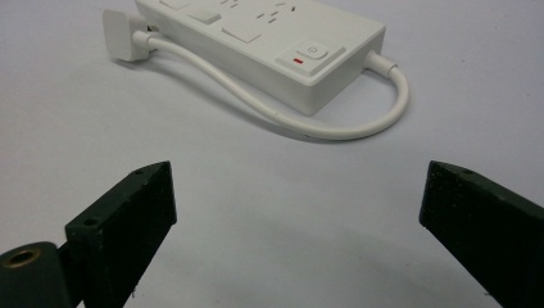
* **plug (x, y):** (121,26)
